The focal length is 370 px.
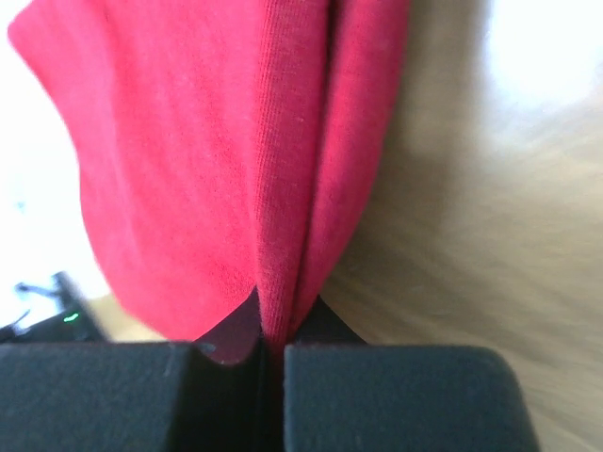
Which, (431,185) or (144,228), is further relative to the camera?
(144,228)

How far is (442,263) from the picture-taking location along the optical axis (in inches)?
4.53

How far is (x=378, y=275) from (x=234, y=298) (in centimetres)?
6.4

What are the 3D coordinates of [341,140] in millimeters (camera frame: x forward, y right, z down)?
(99, 10, -23)

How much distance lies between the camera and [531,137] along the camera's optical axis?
8.9 cm

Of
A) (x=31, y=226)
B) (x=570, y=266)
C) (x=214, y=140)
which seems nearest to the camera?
(x=570, y=266)

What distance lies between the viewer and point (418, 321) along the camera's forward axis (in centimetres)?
12.8

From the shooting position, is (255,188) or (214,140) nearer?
(255,188)

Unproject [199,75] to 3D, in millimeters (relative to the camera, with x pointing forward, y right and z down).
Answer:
(141, -40, -58)

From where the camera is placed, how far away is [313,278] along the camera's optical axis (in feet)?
0.340

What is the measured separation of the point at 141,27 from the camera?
0.511 feet

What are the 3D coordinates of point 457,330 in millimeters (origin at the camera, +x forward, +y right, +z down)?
(119, 50, 33)

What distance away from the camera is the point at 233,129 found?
0.443ft

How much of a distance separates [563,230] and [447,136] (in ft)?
0.124

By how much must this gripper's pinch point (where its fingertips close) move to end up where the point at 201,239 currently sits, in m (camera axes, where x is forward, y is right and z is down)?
(0.018, -0.040, -0.014)

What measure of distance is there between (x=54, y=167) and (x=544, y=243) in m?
0.428

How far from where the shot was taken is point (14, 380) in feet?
0.106

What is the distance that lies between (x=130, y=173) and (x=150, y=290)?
0.215ft

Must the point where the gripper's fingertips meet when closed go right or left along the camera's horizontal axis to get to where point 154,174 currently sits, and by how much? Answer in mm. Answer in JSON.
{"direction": "left", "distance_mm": 65}

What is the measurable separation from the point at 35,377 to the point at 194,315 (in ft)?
0.519

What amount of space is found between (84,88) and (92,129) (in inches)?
0.91

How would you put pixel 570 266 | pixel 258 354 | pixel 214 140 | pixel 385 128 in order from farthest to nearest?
pixel 214 140 > pixel 385 128 > pixel 570 266 > pixel 258 354

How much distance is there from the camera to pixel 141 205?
186 mm

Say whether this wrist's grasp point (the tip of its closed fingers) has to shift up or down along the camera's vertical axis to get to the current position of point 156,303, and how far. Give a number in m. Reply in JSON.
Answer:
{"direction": "down", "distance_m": 0.022}

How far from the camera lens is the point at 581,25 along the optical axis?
0.077 metres

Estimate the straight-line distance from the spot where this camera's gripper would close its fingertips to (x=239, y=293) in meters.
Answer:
0.024

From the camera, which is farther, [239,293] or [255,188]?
[239,293]
